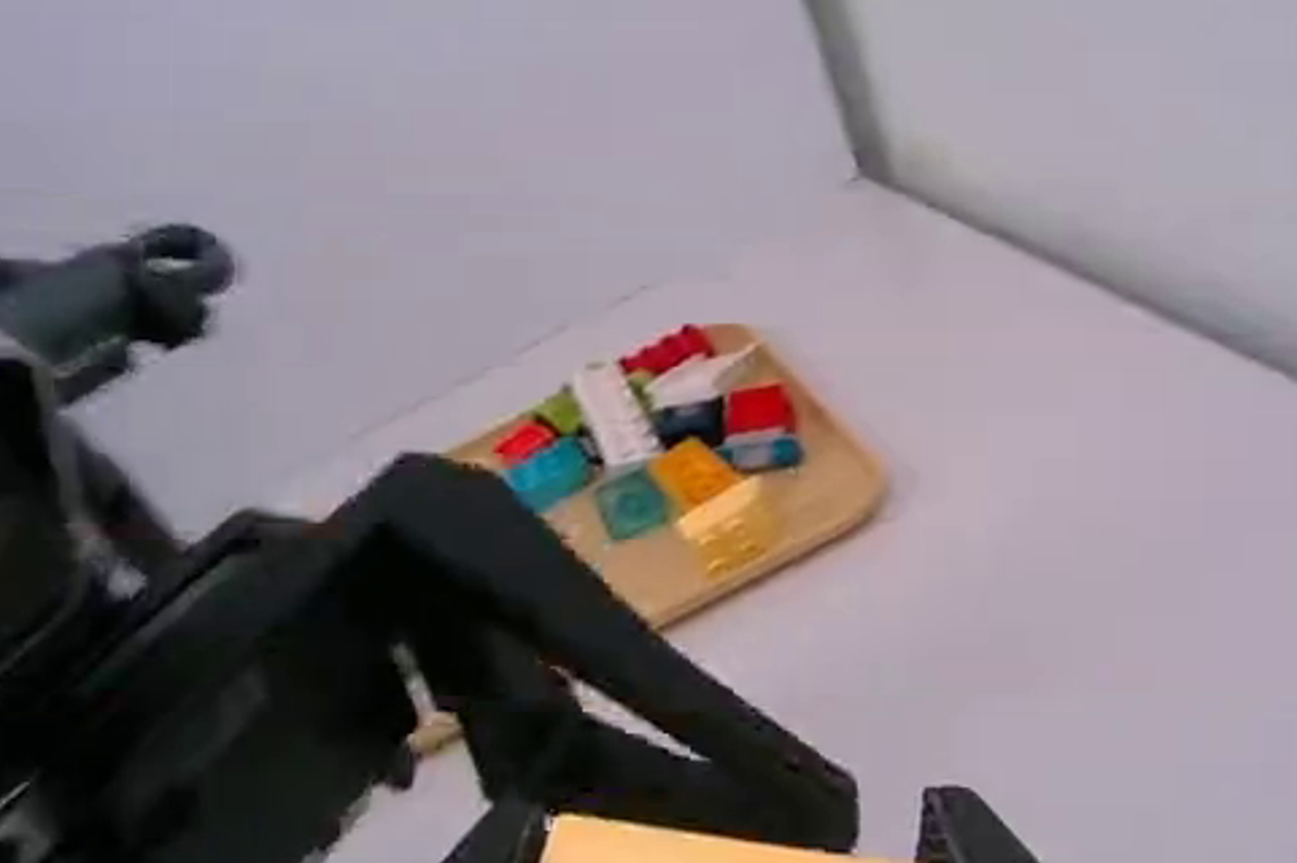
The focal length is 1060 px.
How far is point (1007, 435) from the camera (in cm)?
54.8
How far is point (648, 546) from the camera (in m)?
0.573
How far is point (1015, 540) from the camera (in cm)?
48.3
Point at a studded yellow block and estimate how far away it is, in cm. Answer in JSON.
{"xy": [729, 532], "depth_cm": 52.0}
